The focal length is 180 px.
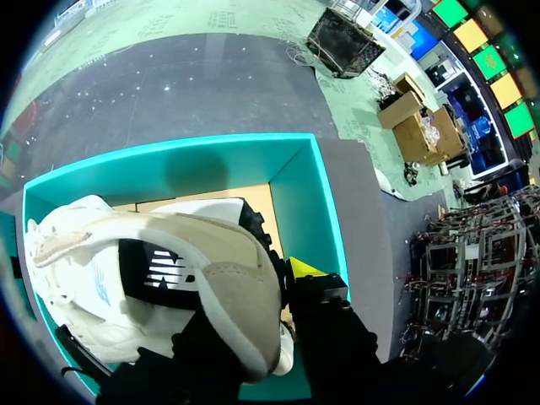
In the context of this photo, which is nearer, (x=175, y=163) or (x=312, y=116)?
(x=175, y=163)

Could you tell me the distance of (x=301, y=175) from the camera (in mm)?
184

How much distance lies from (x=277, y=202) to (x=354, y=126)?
1.624 m

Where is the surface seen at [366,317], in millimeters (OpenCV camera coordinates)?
(210, 280, 293)

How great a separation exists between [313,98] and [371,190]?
137.2cm

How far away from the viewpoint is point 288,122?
1.268m

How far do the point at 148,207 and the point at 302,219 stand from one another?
0.706 ft

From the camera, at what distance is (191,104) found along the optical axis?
1.059m

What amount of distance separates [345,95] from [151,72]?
6.342ft

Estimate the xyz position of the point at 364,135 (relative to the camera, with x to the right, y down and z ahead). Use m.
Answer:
(0.888, -0.581, 1.542)

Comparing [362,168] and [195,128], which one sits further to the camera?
[195,128]

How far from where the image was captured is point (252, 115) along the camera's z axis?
1.184 m

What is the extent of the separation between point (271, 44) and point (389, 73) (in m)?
2.517

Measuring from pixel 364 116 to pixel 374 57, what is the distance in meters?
0.759

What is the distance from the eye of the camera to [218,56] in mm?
1240

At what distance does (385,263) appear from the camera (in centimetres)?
34.0

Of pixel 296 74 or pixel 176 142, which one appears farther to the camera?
pixel 296 74

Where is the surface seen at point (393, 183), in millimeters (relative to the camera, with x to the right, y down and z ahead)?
(1225, -110, 1539)

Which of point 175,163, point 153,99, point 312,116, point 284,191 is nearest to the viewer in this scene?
point 175,163

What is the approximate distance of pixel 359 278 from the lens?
12.10 inches

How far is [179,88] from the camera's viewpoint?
1054 mm

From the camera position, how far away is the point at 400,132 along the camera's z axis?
5.566ft

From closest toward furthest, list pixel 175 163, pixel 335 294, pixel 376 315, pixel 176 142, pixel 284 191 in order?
pixel 335 294
pixel 176 142
pixel 175 163
pixel 284 191
pixel 376 315
